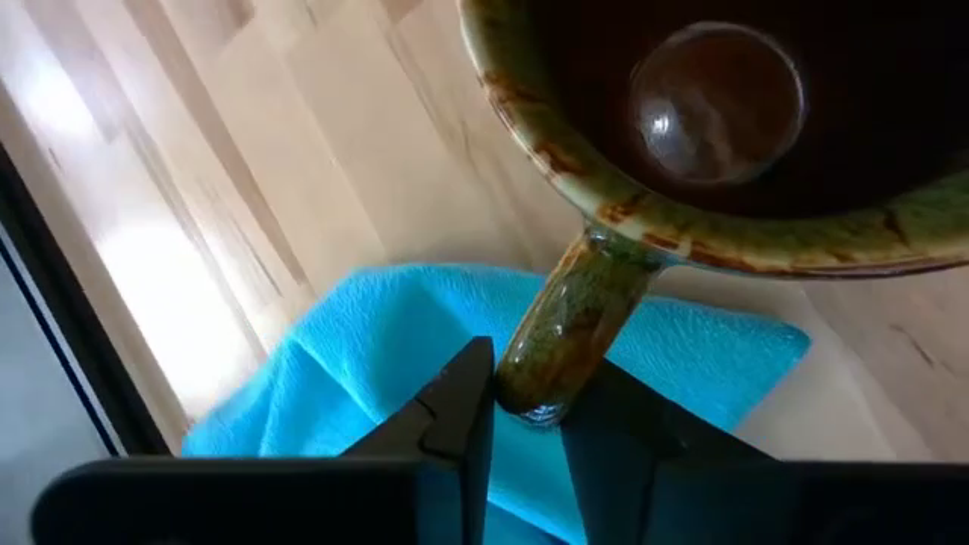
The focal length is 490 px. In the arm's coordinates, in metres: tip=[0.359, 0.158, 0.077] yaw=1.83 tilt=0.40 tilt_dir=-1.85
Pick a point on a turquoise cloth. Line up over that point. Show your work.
Turquoise cloth: at (348, 364)
Spot straight below the gripper: (533, 362)
Offset right in the image ≈ -0.080 m
Offset up in the image ≈ -0.022 m
Image right, in the arm's axes = (cos(yaw), sin(yaw)) = (cos(1.83), sin(1.83)) = (-0.256, 0.967)
Image up, in the arm's axes = (-sin(yaw), cos(yaw)) = (-0.967, -0.256)
Move = offset right × image right + offset up × image up = -0.080 × (-0.256, 0.967) + (-0.022) × (-0.967, -0.256) = (0.042, -0.072) m
New position = tip + move = (0.359, 0.158) + (0.042, -0.072) = (0.401, 0.086) m
Distance to move = √(0.042² + (-0.072)²) = 0.083 m
Lined up to begin with (within 0.02 m)? 0.083 ≥ 0.02, so no
